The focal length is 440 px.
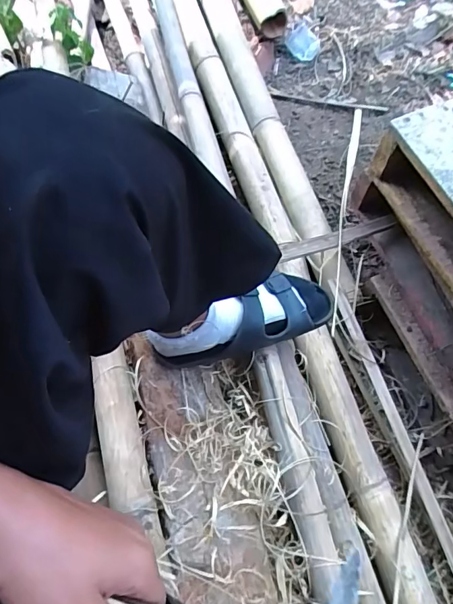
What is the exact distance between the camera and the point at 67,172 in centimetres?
17.5

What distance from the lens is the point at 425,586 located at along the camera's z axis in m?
0.655

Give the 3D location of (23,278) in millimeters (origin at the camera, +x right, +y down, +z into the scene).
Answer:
(-87, -10, 188)

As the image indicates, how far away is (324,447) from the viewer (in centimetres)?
61.2

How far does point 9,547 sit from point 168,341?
12.08 inches

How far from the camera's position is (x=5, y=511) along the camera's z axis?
22.6cm

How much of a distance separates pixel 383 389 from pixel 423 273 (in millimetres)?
221

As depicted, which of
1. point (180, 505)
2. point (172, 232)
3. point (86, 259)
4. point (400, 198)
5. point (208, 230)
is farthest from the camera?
point (400, 198)

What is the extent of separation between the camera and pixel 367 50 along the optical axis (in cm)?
111.3

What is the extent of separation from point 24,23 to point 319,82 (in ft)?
2.574

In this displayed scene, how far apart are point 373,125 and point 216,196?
0.912 metres

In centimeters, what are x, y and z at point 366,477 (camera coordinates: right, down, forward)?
(22.6, 28.4, 70.6)

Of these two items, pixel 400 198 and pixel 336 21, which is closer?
pixel 400 198

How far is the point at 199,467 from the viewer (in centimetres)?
55.8

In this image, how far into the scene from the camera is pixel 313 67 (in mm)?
1091

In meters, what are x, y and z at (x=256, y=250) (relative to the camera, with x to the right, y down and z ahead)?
(0.026, -0.045, 0.378)

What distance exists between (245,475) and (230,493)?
0.030 meters

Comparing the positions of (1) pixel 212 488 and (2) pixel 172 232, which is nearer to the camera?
(2) pixel 172 232

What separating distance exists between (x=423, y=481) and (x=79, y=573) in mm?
660

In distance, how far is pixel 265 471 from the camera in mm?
556

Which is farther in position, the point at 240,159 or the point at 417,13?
the point at 417,13

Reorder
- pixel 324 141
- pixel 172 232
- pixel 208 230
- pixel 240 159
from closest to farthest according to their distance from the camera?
pixel 172 232, pixel 208 230, pixel 240 159, pixel 324 141

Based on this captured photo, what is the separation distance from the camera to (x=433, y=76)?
3.548 feet
